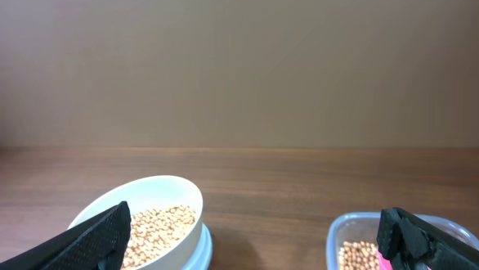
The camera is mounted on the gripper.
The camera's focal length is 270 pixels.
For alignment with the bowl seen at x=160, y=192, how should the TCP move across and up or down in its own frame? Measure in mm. Left 155 mm and down 199 mm.
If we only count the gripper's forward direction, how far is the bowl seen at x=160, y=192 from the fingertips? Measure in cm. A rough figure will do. 26 cm.
